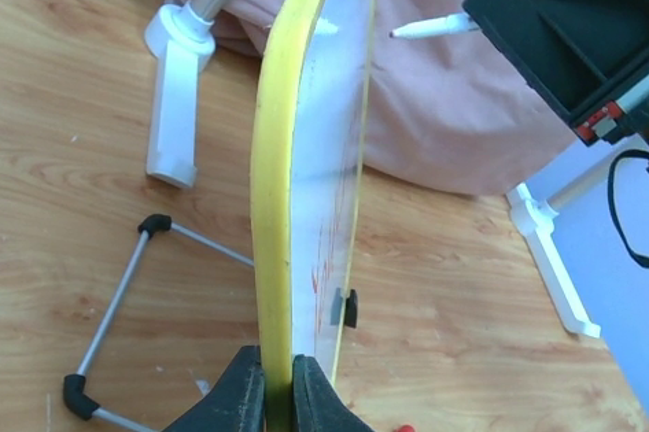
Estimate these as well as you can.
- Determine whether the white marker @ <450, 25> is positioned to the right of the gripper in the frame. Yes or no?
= yes
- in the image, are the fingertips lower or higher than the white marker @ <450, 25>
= lower
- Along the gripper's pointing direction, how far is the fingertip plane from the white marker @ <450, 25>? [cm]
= 22.1
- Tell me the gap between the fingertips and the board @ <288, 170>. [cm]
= 6.5
